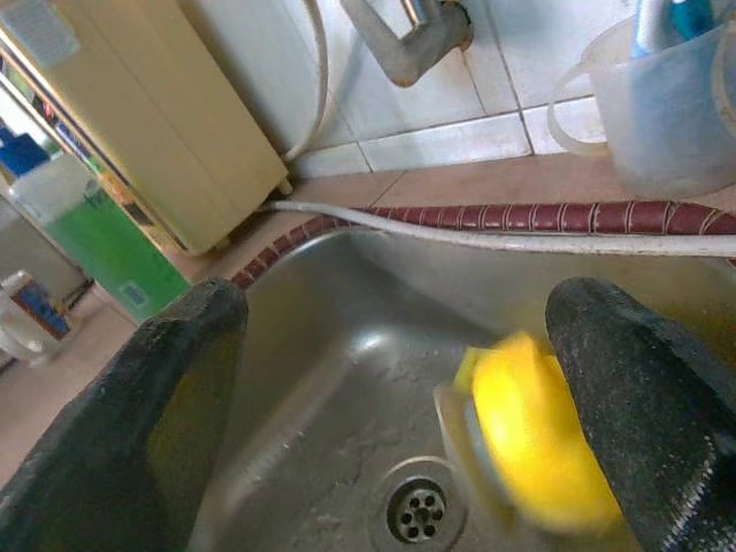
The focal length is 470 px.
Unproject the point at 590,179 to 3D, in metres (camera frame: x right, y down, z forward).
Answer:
(0.137, -0.056, 0.284)

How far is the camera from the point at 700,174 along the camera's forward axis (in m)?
0.215

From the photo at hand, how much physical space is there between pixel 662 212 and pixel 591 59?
8.4 cm

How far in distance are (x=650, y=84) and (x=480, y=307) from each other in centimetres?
19.5

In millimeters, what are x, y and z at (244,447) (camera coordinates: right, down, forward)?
(-120, 171, 448)

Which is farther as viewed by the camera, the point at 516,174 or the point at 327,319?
the point at 327,319

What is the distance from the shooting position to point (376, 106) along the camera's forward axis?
42.0 cm

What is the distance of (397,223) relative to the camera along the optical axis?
0.371 metres

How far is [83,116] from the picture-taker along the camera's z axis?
41.0 cm

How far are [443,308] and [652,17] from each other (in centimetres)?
25.6

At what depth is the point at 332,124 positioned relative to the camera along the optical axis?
0.476m

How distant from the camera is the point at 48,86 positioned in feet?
1.302

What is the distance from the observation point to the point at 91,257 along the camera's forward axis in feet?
1.314

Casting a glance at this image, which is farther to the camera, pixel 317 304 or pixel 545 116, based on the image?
pixel 317 304

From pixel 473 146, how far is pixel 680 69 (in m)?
0.191

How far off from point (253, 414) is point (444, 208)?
0.897 feet

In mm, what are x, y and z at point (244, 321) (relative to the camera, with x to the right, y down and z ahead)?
(-25, 10, 93)

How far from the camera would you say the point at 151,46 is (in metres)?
0.441

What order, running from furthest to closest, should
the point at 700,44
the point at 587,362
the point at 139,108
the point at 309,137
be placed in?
the point at 309,137 → the point at 139,108 → the point at 700,44 → the point at 587,362

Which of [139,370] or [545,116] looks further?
[545,116]

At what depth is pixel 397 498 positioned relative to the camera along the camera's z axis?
14.44 inches

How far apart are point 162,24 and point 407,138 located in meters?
0.266

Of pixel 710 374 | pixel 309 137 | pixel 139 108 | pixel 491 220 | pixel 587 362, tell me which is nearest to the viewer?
pixel 710 374
